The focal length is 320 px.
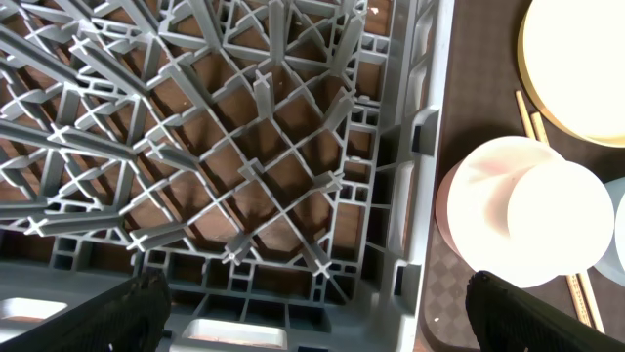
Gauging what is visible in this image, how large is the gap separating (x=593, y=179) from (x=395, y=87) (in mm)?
150

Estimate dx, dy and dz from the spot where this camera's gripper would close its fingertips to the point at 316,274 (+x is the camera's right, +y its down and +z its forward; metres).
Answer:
(0.002, 0.044, 0.158)

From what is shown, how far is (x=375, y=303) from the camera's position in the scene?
23.0 centimetres

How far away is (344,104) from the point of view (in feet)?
0.673

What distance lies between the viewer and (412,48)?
0.788 ft

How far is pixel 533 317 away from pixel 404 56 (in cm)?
22.5

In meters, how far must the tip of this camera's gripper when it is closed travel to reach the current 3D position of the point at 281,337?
0.132

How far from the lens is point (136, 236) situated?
0.582ft

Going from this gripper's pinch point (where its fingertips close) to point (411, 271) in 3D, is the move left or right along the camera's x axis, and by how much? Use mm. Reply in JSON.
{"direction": "right", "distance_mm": 61}

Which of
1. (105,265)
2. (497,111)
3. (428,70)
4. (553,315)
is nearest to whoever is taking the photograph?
(553,315)

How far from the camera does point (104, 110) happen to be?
0.253 m

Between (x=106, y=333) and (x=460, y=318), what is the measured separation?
11.77 inches

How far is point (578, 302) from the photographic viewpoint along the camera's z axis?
297 mm

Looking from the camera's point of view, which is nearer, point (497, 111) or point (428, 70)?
point (428, 70)

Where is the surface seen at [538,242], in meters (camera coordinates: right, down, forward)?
(0.150, 0.044, 0.212)

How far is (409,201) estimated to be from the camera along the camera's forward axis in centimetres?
19.9

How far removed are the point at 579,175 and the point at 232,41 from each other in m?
0.285

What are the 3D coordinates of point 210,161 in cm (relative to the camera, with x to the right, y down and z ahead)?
(-9.0, -1.3, 27.3)

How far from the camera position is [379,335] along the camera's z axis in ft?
0.696

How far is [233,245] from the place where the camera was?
0.247 metres

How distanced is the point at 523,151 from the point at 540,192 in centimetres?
5.7

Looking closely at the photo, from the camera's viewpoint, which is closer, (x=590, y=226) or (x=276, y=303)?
(x=590, y=226)

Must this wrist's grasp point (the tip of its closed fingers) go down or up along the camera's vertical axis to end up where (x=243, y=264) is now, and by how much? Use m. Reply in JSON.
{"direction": "down", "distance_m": 0.039}

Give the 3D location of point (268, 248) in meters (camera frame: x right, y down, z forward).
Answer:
(-0.040, 0.062, 0.272)

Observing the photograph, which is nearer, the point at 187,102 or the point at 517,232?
the point at 517,232

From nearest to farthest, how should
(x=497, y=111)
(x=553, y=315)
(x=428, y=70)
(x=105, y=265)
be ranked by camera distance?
(x=553, y=315) < (x=428, y=70) < (x=105, y=265) < (x=497, y=111)

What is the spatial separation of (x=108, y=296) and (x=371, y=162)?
22.7 centimetres
